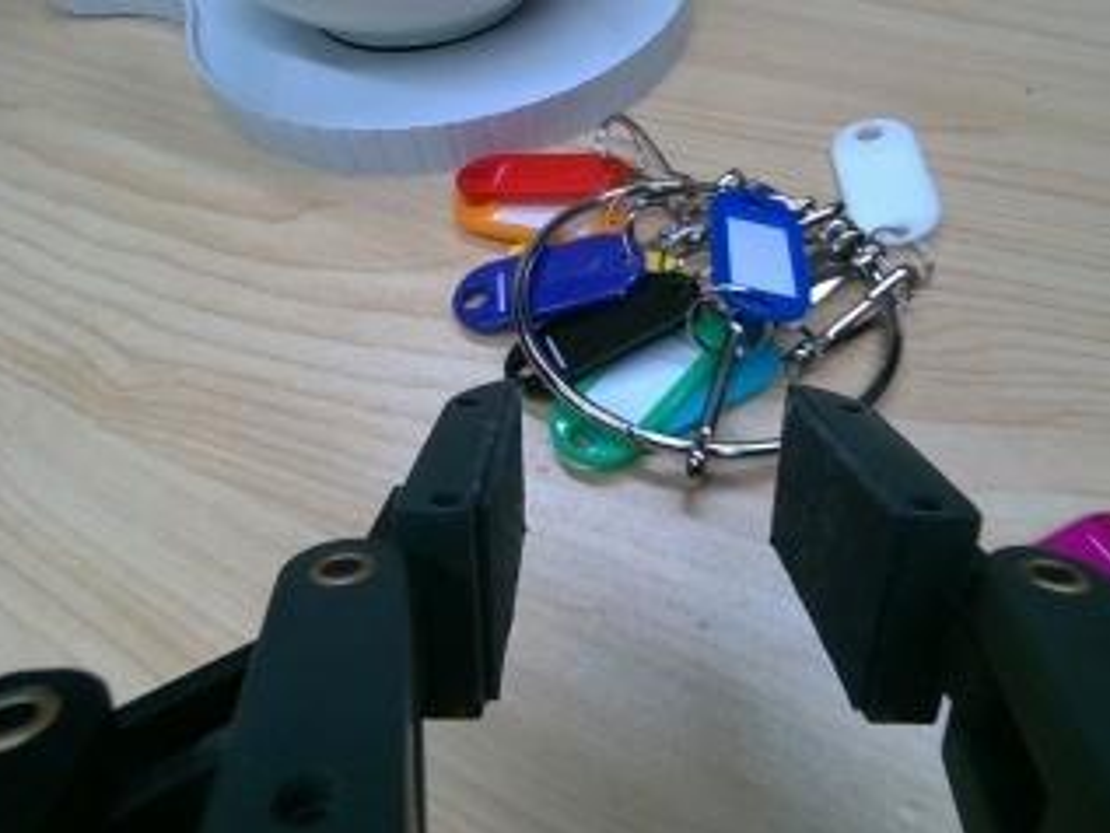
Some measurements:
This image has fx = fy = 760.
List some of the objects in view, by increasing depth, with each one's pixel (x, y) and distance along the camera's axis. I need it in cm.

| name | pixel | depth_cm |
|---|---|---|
| green key tag | [649, 386] | 16.5 |
| blue key tag | [754, 372] | 16.7 |
| blue key tag | [758, 250] | 16.8 |
| metal key ring | [526, 337] | 16.9 |
| black key tag | [586, 341] | 17.2 |
| blue key tag | [590, 271] | 18.0 |
| white key tag | [887, 187] | 19.4 |
| orange key tag | [498, 222] | 19.9 |
| red key tag | [495, 176] | 20.9 |
| white round base | [551, 71] | 21.9 |

